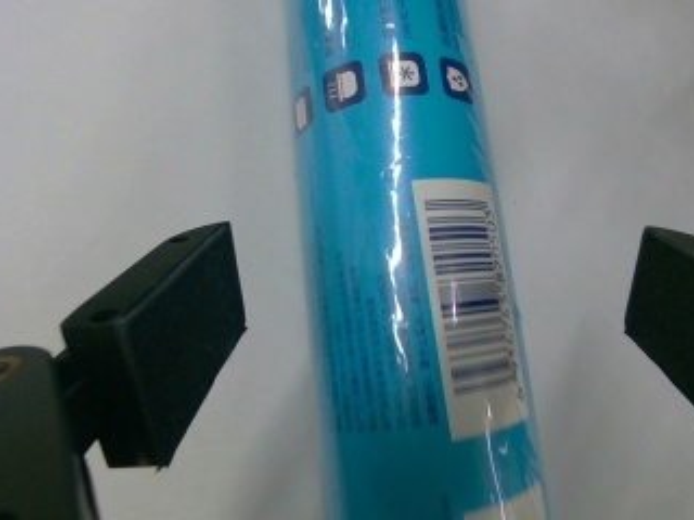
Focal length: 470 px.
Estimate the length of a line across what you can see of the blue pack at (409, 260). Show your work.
Real size ≈ 4.9 cm
Edge pixels: (308, 269), (503, 252)
Size in pixels = √((503 − 308)² + (269 − 252)²) = 196 px
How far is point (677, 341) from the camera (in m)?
0.09
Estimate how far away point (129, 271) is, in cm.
7.8
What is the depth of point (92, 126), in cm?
17.1
